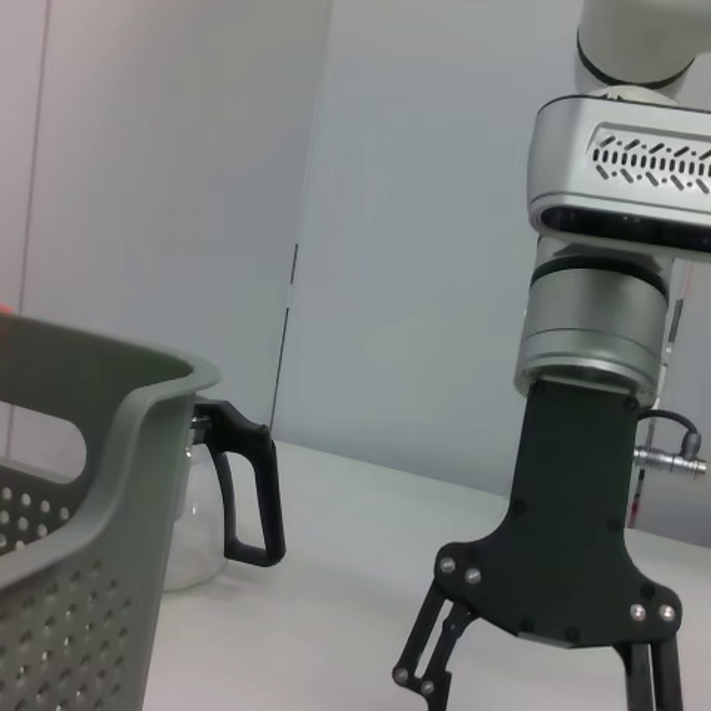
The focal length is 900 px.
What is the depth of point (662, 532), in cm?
91.5
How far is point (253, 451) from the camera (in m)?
0.575
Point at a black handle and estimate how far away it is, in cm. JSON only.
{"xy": [227, 431], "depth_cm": 57.3}
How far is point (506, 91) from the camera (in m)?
0.889
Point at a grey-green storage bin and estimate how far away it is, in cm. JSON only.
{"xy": [43, 570], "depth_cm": 23.6}
